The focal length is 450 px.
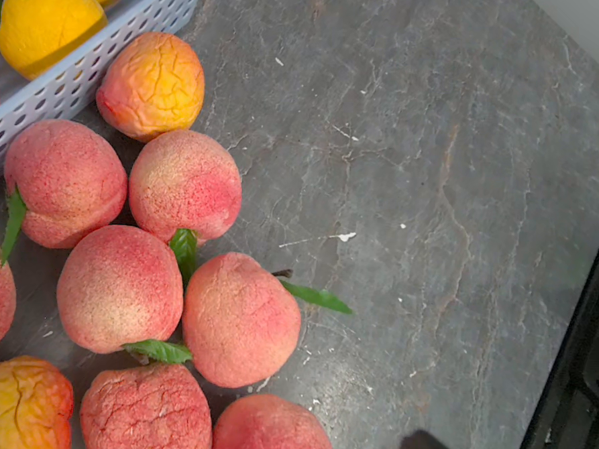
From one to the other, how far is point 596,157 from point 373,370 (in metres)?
0.357

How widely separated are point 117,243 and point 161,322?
44mm

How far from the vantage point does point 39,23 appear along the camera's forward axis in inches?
9.03

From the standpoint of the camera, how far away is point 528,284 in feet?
1.466

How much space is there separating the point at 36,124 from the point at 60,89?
0.026m

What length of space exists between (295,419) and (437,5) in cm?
43.3

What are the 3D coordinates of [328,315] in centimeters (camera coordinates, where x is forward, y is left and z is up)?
(34.3, -1.6, -6.1)

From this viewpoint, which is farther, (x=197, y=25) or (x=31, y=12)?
(x=197, y=25)

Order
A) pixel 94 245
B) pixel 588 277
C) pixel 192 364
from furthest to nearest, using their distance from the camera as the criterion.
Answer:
pixel 588 277
pixel 192 364
pixel 94 245

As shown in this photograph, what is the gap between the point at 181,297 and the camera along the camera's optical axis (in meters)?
0.248

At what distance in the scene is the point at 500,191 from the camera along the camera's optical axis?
0.467 m

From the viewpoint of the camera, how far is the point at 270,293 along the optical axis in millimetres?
249

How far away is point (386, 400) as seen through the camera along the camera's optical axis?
34.6cm

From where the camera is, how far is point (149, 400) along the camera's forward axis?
0.732ft

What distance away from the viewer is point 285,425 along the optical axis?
0.242 meters

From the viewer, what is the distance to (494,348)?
0.407 meters

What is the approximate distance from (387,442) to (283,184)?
181 millimetres

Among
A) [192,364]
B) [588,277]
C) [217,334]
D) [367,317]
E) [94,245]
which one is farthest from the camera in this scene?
[588,277]

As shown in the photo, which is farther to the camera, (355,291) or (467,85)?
(467,85)

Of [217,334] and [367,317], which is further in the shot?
[367,317]

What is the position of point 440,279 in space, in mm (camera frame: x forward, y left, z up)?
(402, -105, -40)

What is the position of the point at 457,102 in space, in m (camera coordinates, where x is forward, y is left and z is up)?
(0.478, -0.144, 0.112)

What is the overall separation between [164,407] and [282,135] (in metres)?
0.218
